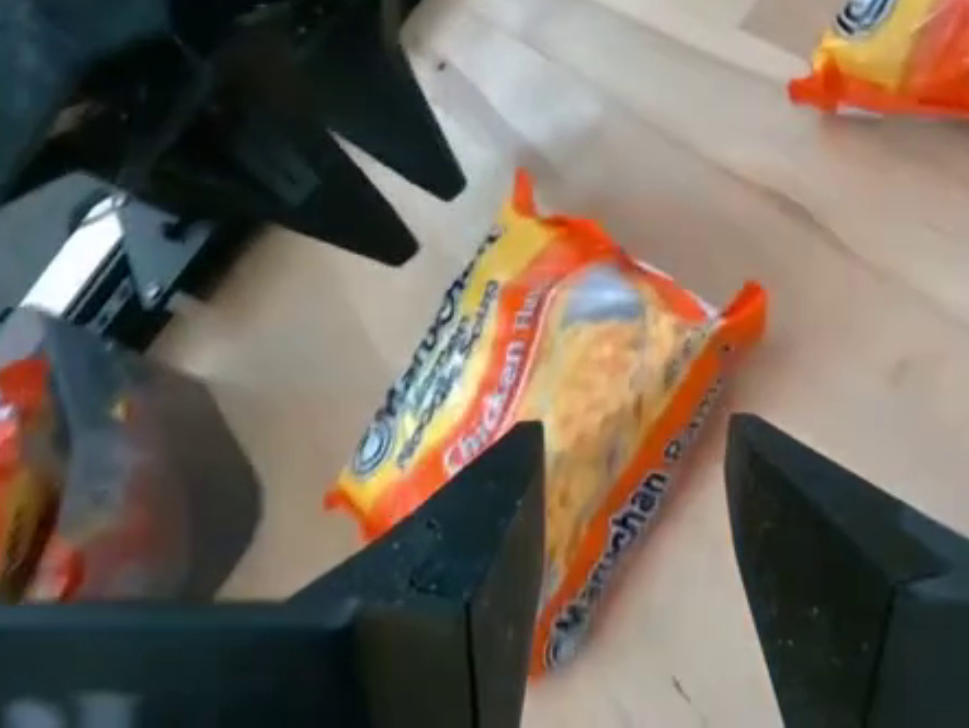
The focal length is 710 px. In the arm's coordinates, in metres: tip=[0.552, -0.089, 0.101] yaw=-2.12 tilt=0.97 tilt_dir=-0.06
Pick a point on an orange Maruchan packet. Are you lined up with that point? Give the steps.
Orange Maruchan packet: at (575, 343)
Where the gripper would land if lowered vertically: (831, 552)
Gap right in the image ≈ -0.051 m
Gap up in the image ≈ 0.058 m
Image right, in the arm's axes = (cos(yaw), sin(yaw)) = (cos(-2.12), sin(-2.12)) = (-0.522, -0.853)
Image up, in the arm's axes = (-sin(yaw), cos(yaw)) = (0.853, -0.522)
Move = gap right × image right + gap up × image up = -0.051 × (-0.522, -0.853) + 0.058 × (0.853, -0.522) = (0.076, 0.013) m
Target = tip + move = (0.552, -0.089) + (0.076, 0.013) = (0.628, -0.076) m
Distance to move = √(0.076² + 0.013²) = 0.077 m
Lined up (within 0.02 m)? 0.077 ≥ 0.02, so no
